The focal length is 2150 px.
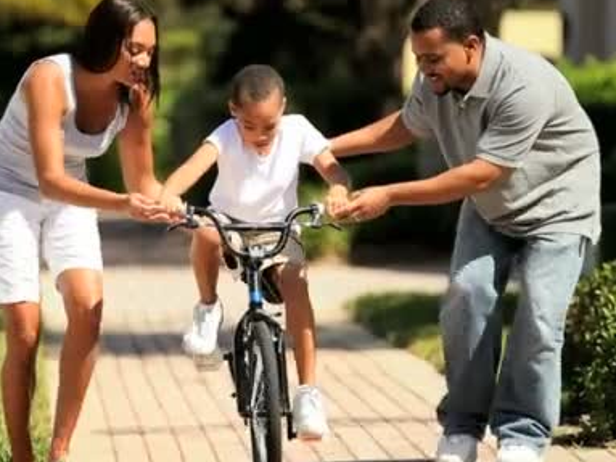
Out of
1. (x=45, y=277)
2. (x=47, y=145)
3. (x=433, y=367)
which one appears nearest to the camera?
(x=47, y=145)

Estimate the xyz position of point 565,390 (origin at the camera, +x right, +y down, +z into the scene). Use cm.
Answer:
(117, 72, 977)

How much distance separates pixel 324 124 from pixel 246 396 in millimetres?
14521

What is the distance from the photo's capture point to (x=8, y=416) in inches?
297

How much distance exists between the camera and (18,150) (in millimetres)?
7430

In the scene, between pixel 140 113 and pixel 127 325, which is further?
pixel 127 325

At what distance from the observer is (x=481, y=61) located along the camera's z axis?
7531 mm

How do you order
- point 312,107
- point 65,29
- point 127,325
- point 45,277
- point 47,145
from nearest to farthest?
1. point 47,145
2. point 127,325
3. point 45,277
4. point 312,107
5. point 65,29

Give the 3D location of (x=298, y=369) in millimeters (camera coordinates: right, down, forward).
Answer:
(-35, 504, 7821)

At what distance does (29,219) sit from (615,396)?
2.52 m

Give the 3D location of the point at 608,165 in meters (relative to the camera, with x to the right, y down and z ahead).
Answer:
(2.43, -0.53, 17.45)

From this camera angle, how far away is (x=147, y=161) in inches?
299

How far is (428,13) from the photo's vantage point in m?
7.43

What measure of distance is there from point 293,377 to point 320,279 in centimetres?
639

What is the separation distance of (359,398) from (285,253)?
270 cm

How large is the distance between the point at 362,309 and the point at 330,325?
39 cm

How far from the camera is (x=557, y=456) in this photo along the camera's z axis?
8222 millimetres

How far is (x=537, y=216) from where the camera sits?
774 centimetres

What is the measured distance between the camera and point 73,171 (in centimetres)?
747

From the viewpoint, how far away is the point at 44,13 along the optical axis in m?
40.8

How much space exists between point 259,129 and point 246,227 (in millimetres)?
403

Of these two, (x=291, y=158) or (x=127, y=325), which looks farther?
(x=127, y=325)

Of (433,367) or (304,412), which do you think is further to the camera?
(433,367)
